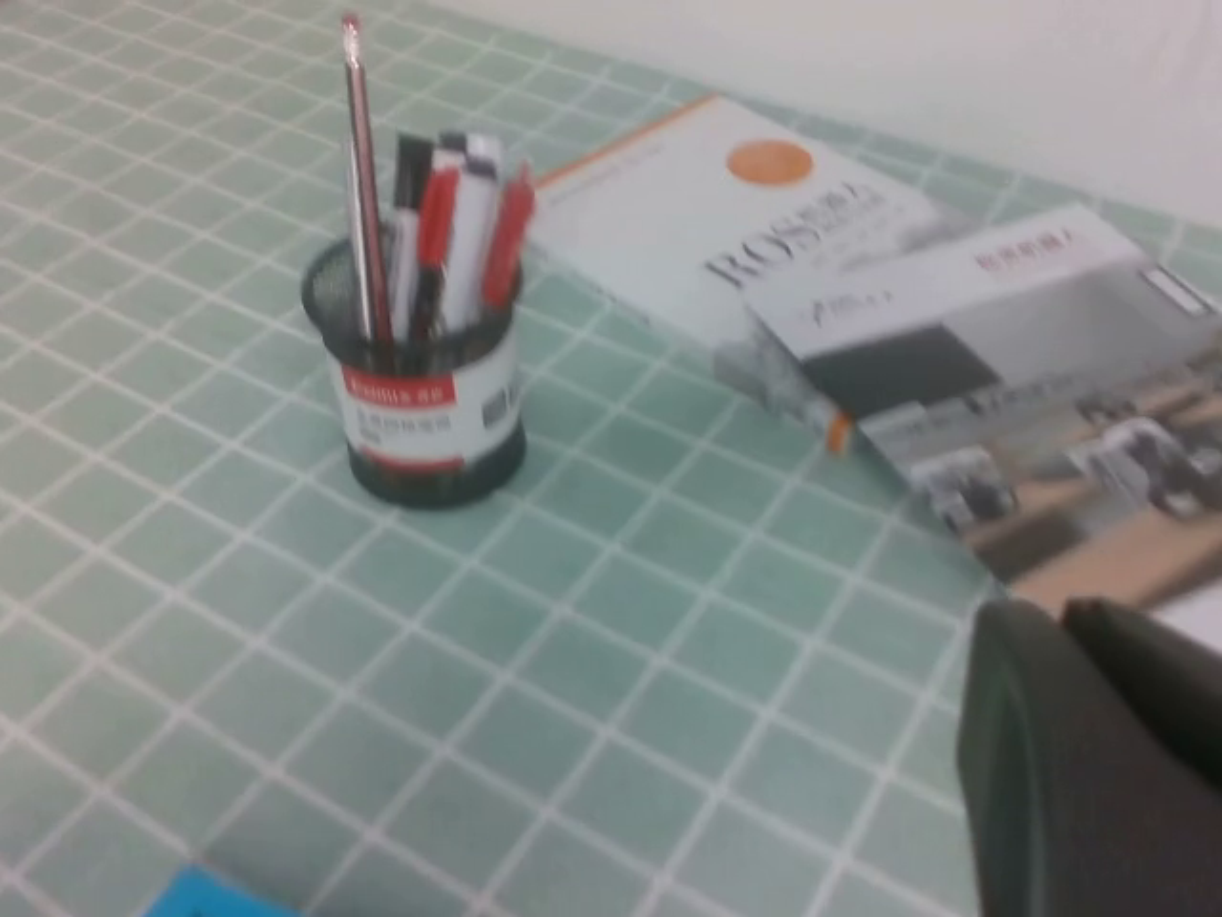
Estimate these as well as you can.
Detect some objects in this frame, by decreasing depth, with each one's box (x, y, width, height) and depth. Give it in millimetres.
white paper booklet: [531, 97, 439, 323]; 670 mm
black mesh pen holder: [302, 239, 225, 269]; 490 mm
red marker: [409, 168, 51, 174]; 463 mm
red marker: [481, 164, 54, 147]; 461 mm

